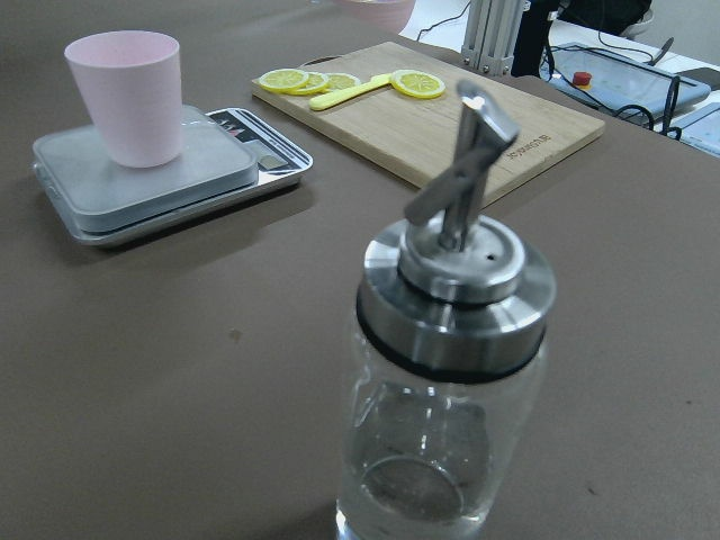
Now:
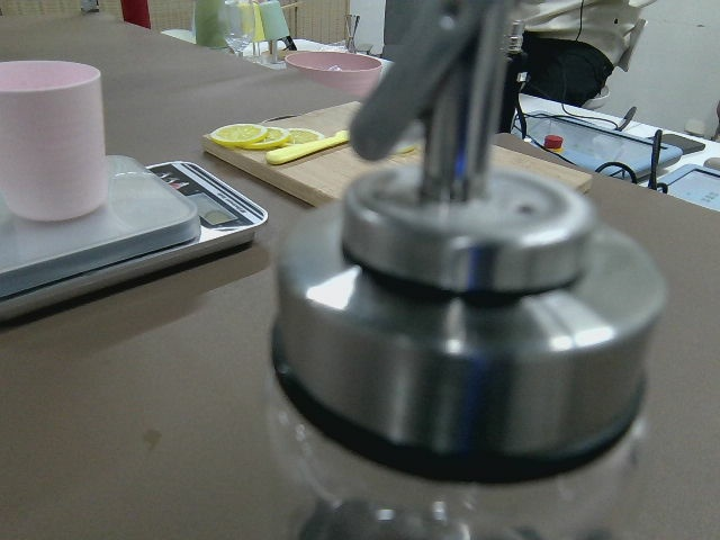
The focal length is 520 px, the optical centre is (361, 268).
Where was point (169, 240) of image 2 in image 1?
[234, 183]
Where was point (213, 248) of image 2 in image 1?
[269, 189]
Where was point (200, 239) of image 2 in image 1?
[258, 182]
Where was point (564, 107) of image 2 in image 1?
[600, 36]
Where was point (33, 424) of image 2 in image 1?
[150, 324]
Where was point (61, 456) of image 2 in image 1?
[174, 346]
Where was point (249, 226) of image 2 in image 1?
[298, 171]
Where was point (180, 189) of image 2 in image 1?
[238, 136]
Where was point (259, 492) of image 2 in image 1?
[314, 374]
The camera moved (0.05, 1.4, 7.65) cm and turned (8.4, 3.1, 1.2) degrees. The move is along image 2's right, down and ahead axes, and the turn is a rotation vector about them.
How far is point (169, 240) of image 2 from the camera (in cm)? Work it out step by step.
In image 1: (234, 183)
Lens distortion: small
Without the rotation = (234, 183) rotated by (-8.4, -3.1, -1.2) degrees = (205, 262)
Shift in x = 205 − 169 = 36 px
Pixels from centre = 205 − 361 = -156 px
Depth = (focal length × move right − pixels from centre × move ahead) / shift = (520 × 0.05 − (-156) × 7.65) / 36 = (26 − (-1193.4)) / 36 = 1219.4 / 36 = 33.9 cm
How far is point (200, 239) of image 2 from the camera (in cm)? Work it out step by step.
In image 1: (258, 182)
Lens distortion: small
Without the rotation = (258, 182) rotated by (-8.4, -3.1, -1.2) degrees = (229, 261)
Shift in x = 229 − 200 = 29 px
Pixels from centre = 229 − 361 = -132 px
Depth = (focal length × move right − pixels from centre × move ahead) / shift = (520 × 0.05 − (-132) × 7.65) / 29 = (26 − (-1009.8)) / 29 = 1035.8 / 29 = 35.7 cm
